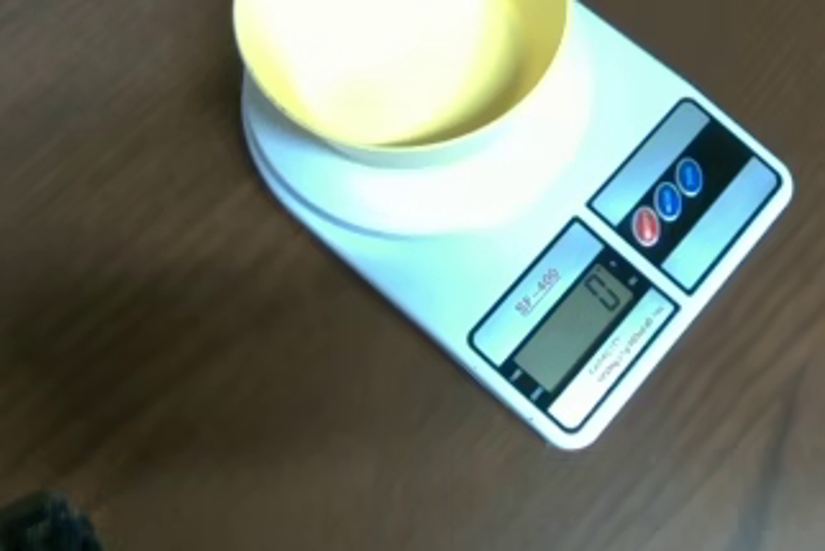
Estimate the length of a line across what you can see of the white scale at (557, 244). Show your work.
True span ≈ 14.9 cm
Edges: (388, 296), (615, 32)
Apparent span = √((615 − 388)² + (296 − 32)²) = 348 px
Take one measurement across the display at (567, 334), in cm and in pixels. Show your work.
True span ≈ 5.1 cm
Edges: (530, 378), (616, 279)
Apparent span = √((616 − 530)² + (378 − 279)²) = 131 px
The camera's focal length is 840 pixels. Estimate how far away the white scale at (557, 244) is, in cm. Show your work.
Distance from the camera = focal length × true span ÷ apparent span = 840 × 14.9 ÷ 348 = 36.0 cm
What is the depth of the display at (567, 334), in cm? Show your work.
Distance from the camera = focal length × true span ÷ apparent span = 840 × 5.1 ÷ 131 = 32.7 cm
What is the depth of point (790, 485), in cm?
32.1
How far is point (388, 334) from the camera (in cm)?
33.8
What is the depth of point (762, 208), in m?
0.342
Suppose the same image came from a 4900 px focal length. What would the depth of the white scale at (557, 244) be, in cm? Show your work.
Distance from the camera = focal length × true span ÷ apparent span = 4900 × 14.9 ÷ 348 = 209.8 cm
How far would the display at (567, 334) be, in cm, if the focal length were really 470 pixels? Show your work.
Distance from the camera = focal length × true span ÷ apparent span = 470 × 5.1 ÷ 131 = 18.3 cm
